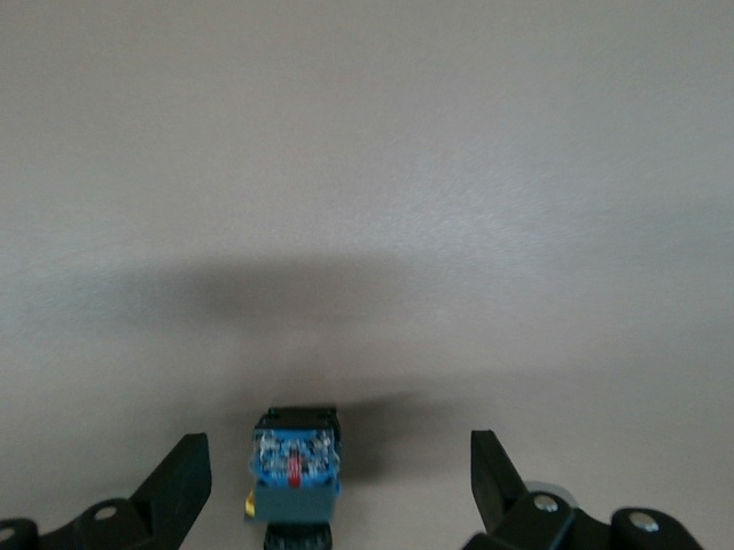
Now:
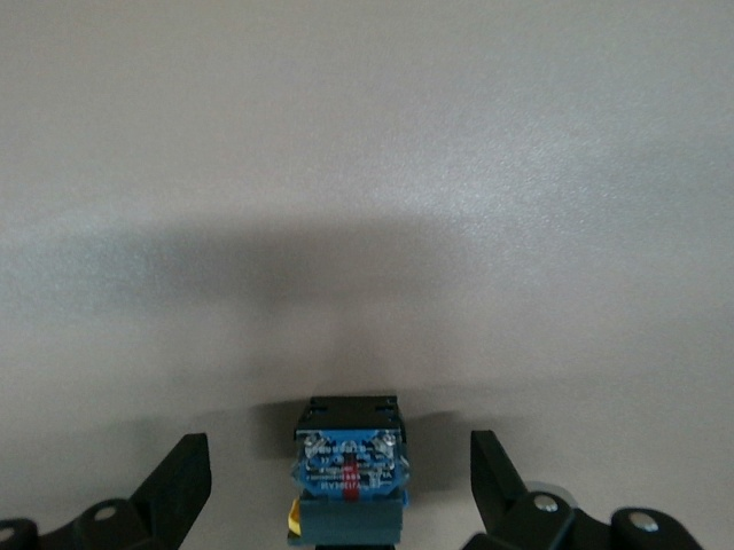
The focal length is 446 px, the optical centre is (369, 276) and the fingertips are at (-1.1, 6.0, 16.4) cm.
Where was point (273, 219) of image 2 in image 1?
[252, 260]
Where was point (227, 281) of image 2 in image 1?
[207, 313]
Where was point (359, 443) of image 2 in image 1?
[301, 441]
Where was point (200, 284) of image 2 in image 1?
[184, 316]
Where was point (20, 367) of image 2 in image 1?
[32, 380]
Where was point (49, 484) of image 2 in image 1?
[49, 478]
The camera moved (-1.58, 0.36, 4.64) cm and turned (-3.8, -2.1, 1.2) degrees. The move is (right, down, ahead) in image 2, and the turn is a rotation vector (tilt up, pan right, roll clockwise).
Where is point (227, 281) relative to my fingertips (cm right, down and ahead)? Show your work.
Match in image 1: (207, 313)
Lens distortion: small
Corrected for the turn = (207, 313) rotated by (3.8, 2.1, -1.2) degrees = (226, 286)
Parallax in y = 286 - 281 = 5 px, too small to triangulate
Depth by eye ≈ 16.1 cm
Right of the camera = (x - centre x) * depth / focal length = (227 - 369) * 16.1 / 446 = -5.1 cm
Down from the camera = (y - centre y) * depth / focal length = (281 - 276) * 16.1 / 446 = 0.2 cm
From the fingertips = (right, down, depth) - fingertips = (-5.1, 0.2, 16.1) - (-1.1, 6.0, 16.4) = (-4.0, -5.8, -0.3) cm
Between the fingers? no
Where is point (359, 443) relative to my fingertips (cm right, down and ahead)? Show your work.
Match in image 1: (301, 441)
Lens distortion: small
Corrected for the turn = (301, 441) rotated by (3.8, 2.1, -1.2) degrees = (322, 409)
Parallax in x = 322 - 359 = -37 px
Pixels from centre = 322 - 369 = -47 px
Depth = (focal length * move right - pixels from centre * move ahead) / parallax = (446 * (-1.58) - (-47) * 4.64) / (-37) = (-704.68 - (-218.08)) / (-37) = -486.6 / (-37) = 13.2 cm
Right of the camera = (x - centre x) * depth / focal length = (359 - 369) * 13.2 / 446 = -0.3 cm
Down from the camera = (y - centre y) * depth / focal length = (443 - 276) * 13.2 / 446 = 4.9 cm
From the fingertips = (right, down, depth) - fingertips = (-0.3, 4.9, 13.2) - (-1.1, 6.0, 16.4) = (0.8, -1.1, -3.2) cm
Between the fingers? maybe
